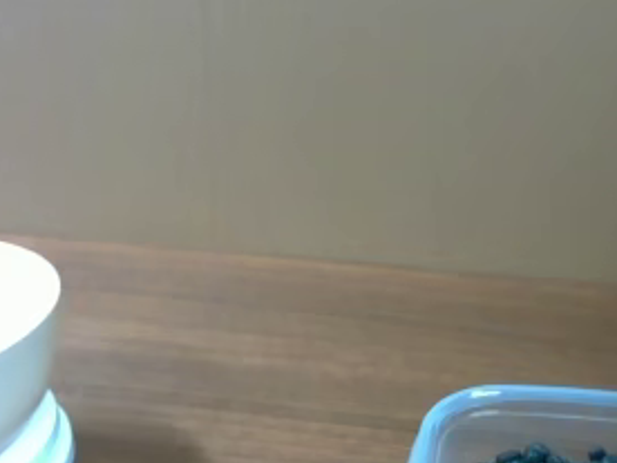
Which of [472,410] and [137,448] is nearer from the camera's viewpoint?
[472,410]

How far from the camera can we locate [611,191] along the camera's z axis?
571 mm

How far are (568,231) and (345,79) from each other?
0.224 meters

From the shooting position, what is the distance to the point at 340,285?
1.981ft

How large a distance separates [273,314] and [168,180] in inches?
6.85

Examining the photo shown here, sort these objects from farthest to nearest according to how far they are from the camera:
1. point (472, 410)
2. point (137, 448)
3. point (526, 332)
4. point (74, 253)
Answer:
point (74, 253), point (526, 332), point (137, 448), point (472, 410)

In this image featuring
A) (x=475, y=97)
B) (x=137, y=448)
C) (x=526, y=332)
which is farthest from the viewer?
(x=475, y=97)

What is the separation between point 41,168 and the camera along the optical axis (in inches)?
27.06

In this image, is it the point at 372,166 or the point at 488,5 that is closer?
the point at 488,5

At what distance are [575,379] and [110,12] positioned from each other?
1.493 feet

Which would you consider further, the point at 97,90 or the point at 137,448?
the point at 97,90

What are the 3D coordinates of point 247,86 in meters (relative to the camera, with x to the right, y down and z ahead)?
(-0.046, -0.116, 0.616)

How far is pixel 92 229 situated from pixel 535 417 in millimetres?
485

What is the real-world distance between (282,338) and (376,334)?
0.067 m

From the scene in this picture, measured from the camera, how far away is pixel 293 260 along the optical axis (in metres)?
0.654

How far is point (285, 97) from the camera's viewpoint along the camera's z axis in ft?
2.006

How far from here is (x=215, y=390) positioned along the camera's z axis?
0.467 meters

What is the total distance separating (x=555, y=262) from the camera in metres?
0.605

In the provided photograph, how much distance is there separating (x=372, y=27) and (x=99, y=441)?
1.162 feet

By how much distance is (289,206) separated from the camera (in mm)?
644

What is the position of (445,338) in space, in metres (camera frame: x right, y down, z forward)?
(0.101, 0.078, 0.520)

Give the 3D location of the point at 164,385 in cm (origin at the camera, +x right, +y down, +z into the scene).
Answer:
(-8.8, 9.8, 47.5)

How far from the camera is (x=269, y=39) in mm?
599
